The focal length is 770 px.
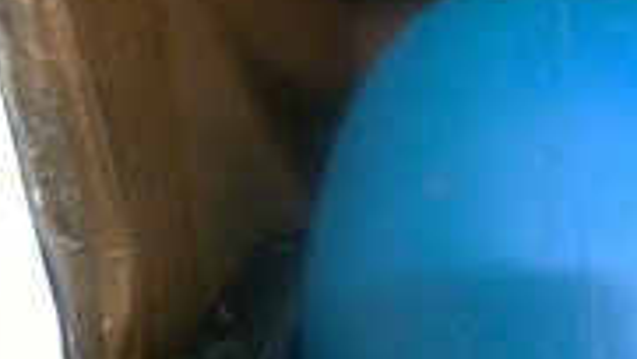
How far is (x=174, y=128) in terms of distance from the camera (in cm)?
9.4

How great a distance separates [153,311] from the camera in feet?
0.231

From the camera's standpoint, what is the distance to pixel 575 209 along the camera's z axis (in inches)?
2.70

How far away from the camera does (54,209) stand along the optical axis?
0.242 feet

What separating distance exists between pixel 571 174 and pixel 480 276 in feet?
0.043

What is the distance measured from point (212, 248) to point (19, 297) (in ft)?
0.688

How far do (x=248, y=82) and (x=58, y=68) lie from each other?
0.172ft

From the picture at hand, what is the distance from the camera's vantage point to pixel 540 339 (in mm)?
66

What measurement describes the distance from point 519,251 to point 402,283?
0.038 feet

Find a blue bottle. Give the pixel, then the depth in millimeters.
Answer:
[571, 265], 67 millimeters

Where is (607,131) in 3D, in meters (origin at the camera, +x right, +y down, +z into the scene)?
(0.028, -0.005, 0.072)

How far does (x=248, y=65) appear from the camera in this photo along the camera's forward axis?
12.3 centimetres

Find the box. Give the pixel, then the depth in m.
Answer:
[156, 124], 0.089 m

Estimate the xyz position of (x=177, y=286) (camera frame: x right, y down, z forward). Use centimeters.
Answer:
(-1.3, 1.0, 7.6)

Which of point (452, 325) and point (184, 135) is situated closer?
point (452, 325)

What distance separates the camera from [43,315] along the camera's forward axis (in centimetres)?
27.4

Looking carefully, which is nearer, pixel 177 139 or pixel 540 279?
pixel 540 279

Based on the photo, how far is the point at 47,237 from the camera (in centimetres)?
7.5

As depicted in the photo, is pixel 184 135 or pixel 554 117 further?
pixel 184 135
